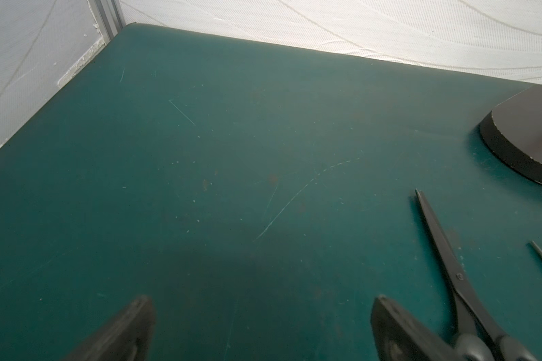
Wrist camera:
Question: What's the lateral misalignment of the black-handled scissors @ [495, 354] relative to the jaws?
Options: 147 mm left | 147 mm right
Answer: 147 mm right

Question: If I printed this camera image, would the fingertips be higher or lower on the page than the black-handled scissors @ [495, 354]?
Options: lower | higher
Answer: higher

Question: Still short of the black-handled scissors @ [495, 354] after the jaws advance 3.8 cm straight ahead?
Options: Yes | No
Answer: No

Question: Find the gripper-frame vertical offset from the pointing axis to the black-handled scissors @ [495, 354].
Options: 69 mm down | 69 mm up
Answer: 69 mm down

